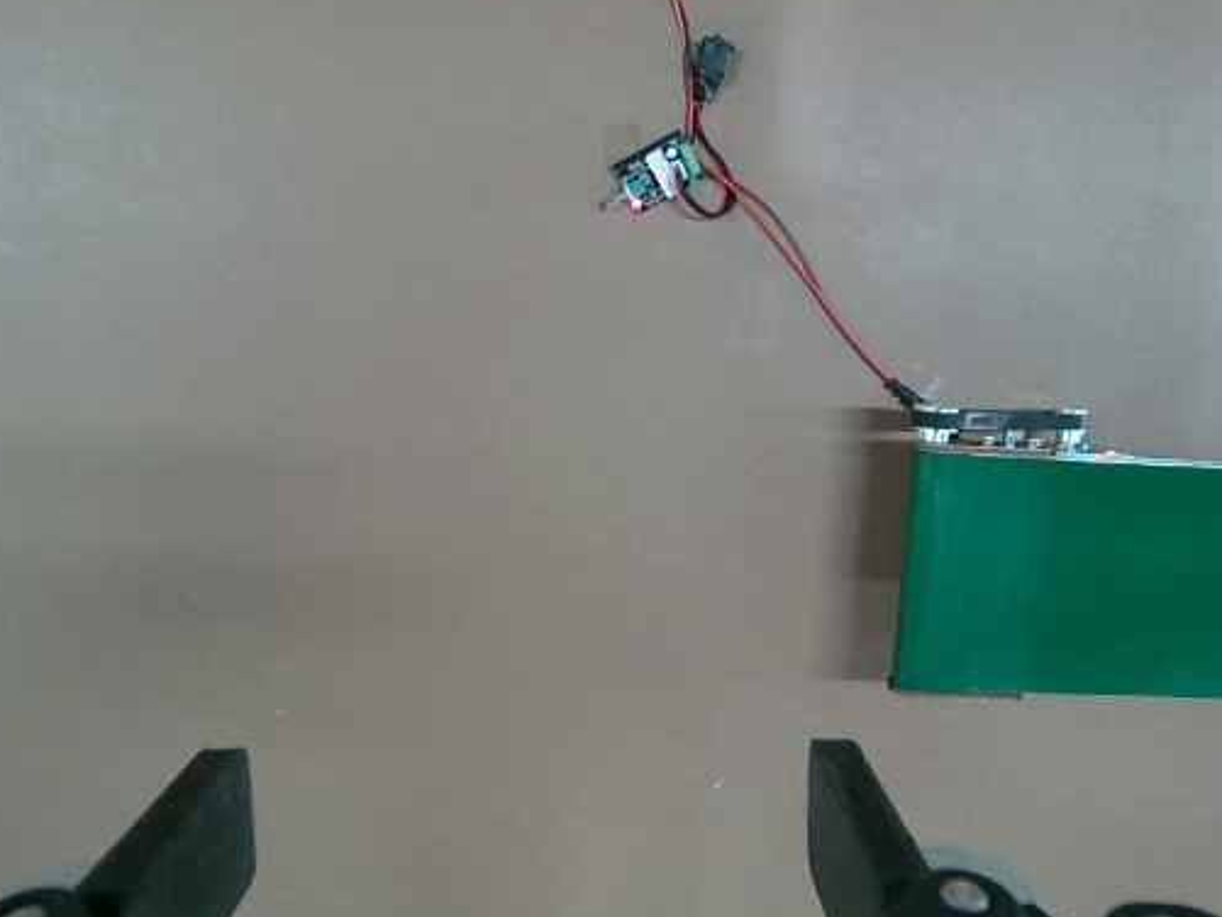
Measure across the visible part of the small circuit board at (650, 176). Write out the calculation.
Physical size: about 6.3 cm
Edges: (605, 201), (693, 154)
Size in pixels = sqrt((693 - 605)^2 + (201 - 154)^2) = 100 px
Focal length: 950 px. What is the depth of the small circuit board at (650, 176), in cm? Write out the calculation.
Distance from the camera = focal length * physical size / size in pixels = 950 * 6.3 / 100 = 59.9 cm
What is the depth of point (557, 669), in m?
0.643
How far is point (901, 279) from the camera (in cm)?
62.1
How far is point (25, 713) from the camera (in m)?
0.630
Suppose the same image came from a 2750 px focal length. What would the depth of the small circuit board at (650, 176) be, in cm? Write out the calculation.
Distance from the camera = focal length * physical size / size in pixels = 2750 * 6.3 / 100 = 173.2 cm
